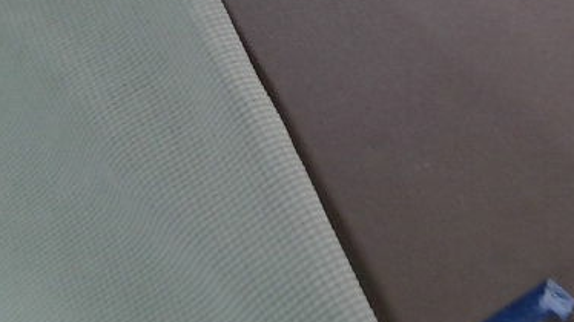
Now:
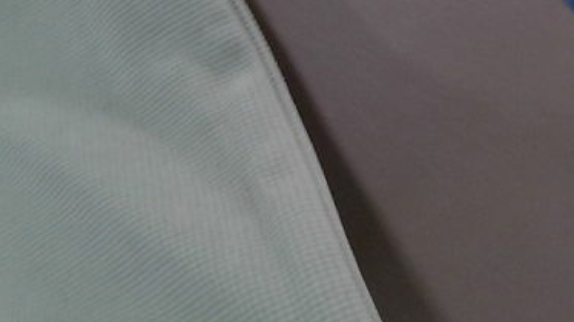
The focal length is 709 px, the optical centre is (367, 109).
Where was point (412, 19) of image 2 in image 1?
out of view
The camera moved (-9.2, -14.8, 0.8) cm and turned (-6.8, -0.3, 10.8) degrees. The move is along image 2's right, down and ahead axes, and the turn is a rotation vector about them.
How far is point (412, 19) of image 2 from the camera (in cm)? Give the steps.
In image 1: out of view, so can't triangulate
Depth ≈ 23.6 cm
